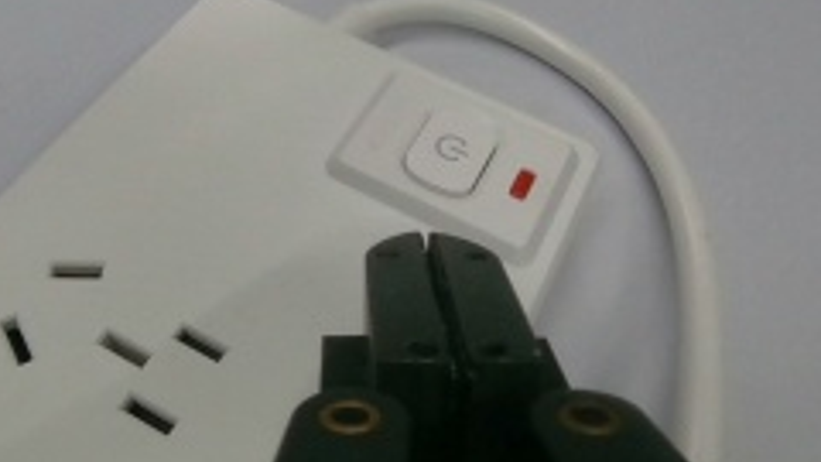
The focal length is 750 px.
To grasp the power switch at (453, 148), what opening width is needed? Around 1.3 centimeters.
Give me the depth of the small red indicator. Around 12.8 centimeters.
